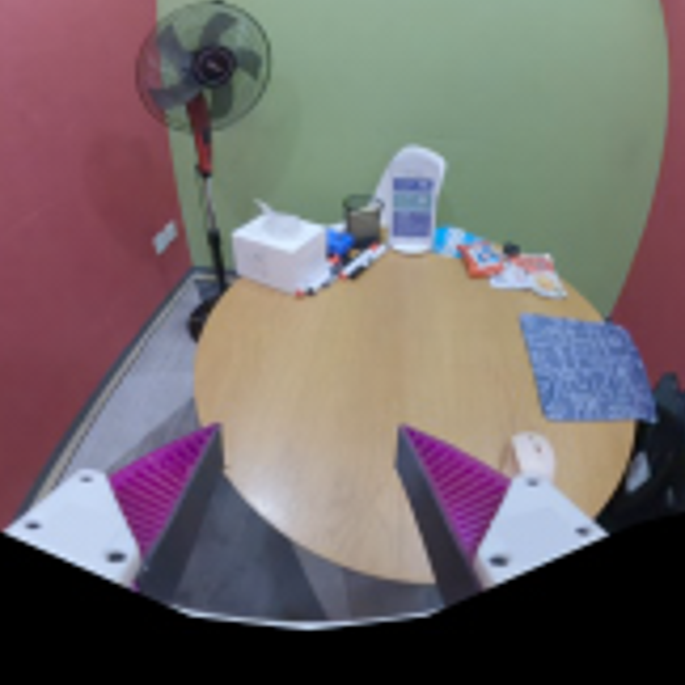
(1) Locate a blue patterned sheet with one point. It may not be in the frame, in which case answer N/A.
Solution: (589,361)
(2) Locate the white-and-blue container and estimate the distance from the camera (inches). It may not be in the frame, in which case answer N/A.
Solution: (412,200), 28.8 in
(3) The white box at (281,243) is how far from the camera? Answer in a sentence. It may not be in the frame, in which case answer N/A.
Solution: The depth of the white box at (281,243) is 25.0 in.
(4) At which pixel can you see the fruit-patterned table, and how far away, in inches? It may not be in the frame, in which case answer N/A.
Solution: N/A
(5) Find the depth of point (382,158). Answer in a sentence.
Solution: The camera sees point (382,158) at a depth of 55.2 in.
